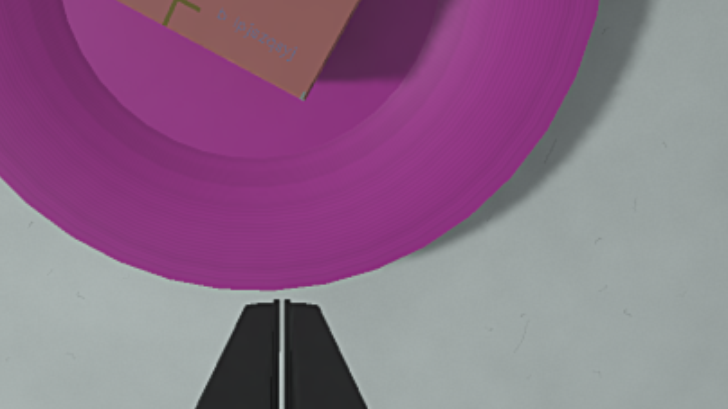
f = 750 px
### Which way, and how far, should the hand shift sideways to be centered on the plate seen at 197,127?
27 millimeters to the left.

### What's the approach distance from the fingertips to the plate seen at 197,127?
About 111 millimeters.

